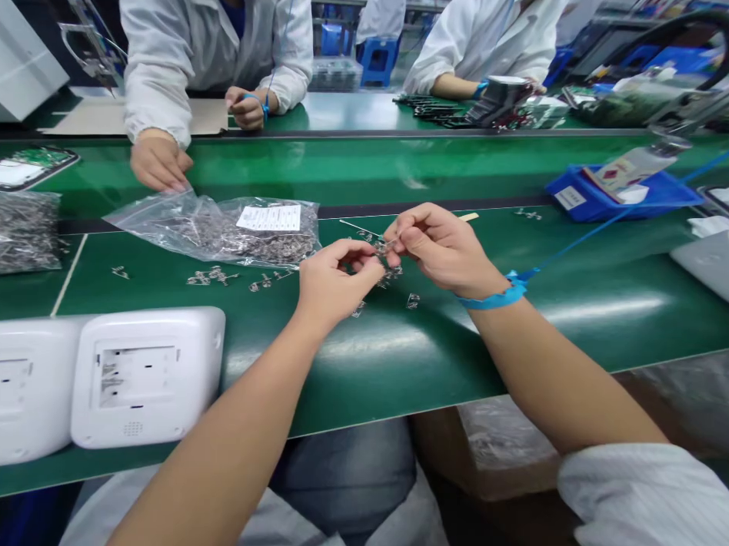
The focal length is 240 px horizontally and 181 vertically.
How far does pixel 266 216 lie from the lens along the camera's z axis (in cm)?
31.2

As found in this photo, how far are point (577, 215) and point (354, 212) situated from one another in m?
0.424

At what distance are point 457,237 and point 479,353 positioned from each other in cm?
20.0

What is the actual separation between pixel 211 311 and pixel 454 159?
1290 mm

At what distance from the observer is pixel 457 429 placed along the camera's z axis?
1.370 feet

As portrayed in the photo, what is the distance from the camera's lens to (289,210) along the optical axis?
1.070 feet

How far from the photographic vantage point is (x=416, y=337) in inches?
12.41

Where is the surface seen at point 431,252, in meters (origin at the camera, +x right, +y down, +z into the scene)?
(0.060, -0.026, 0.245)

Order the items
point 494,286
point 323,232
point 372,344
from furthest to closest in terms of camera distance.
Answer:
1. point 323,232
2. point 372,344
3. point 494,286

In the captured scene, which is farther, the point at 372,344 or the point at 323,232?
the point at 323,232

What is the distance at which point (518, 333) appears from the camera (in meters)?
0.257

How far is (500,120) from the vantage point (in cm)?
72.7

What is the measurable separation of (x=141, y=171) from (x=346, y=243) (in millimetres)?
307

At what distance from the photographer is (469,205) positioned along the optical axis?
145.4cm

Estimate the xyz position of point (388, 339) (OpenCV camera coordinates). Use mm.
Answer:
(27, 106, 305)

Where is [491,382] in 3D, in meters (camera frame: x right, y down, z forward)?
(0.139, 0.164, 0.308)

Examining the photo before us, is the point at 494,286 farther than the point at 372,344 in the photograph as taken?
No

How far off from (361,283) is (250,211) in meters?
0.219

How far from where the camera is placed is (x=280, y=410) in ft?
0.627

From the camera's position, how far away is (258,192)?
0.973 meters

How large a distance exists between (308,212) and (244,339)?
255mm

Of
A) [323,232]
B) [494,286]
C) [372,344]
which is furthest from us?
[323,232]
